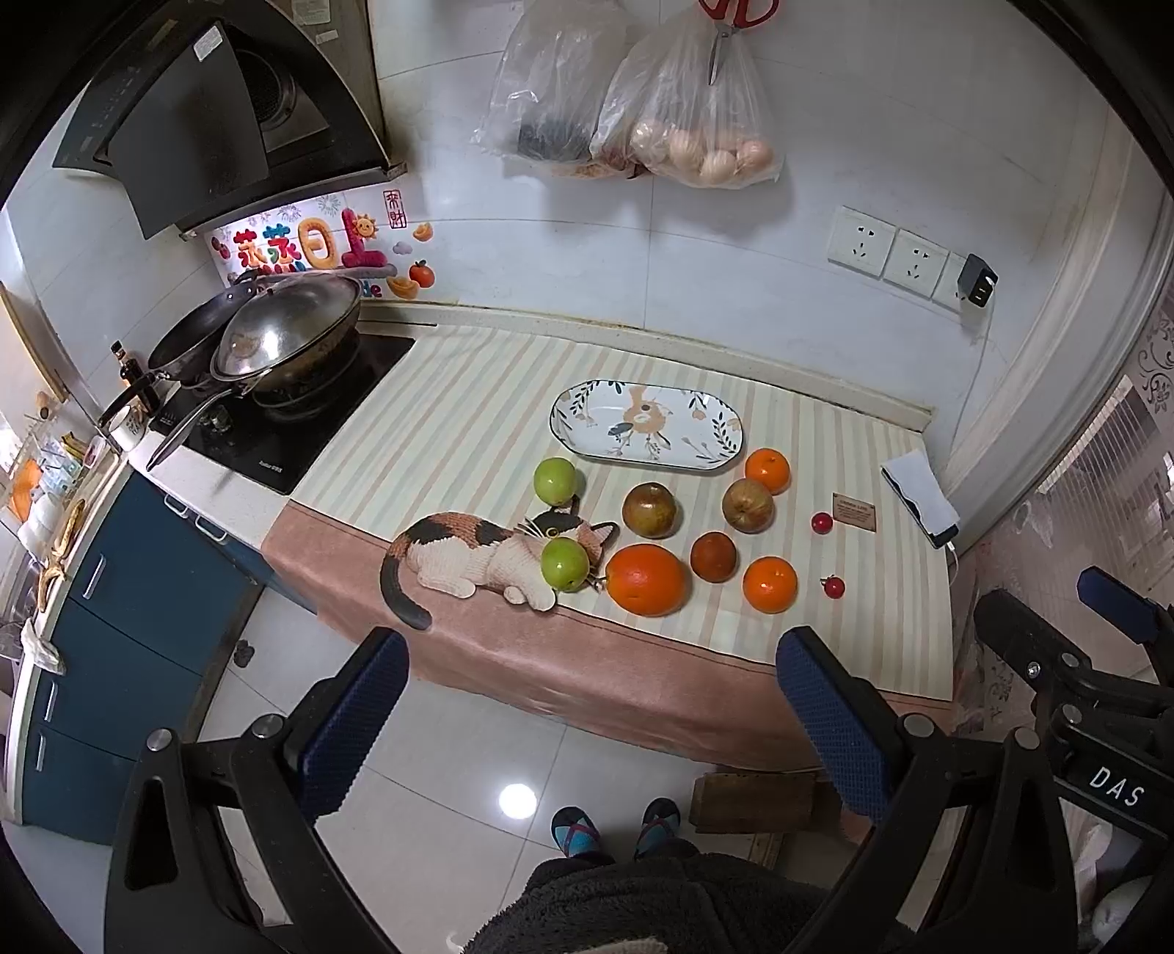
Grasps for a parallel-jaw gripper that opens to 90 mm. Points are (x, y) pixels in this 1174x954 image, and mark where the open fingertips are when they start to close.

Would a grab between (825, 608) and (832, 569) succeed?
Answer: Yes

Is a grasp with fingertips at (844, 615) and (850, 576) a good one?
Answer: No

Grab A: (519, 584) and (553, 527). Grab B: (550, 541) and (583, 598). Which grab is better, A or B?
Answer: B

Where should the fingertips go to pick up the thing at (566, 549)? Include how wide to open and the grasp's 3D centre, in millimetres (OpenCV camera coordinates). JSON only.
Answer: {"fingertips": [[534, 573], [597, 566]], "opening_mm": 73, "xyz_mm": [-28, 82, 514]}

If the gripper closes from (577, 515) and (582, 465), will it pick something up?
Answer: No

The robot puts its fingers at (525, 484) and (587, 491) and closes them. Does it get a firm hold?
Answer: Yes

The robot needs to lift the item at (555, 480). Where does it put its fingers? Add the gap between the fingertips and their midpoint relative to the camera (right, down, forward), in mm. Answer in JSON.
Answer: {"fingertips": [[528, 492], [584, 484]], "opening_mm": 74, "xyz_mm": [-44, -13, 576]}

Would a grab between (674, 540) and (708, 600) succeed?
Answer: No

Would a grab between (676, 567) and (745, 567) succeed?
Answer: No

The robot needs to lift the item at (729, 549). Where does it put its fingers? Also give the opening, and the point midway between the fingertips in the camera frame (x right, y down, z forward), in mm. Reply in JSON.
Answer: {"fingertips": [[681, 565], [740, 559]], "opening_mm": 74, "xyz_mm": [142, 76, 512]}

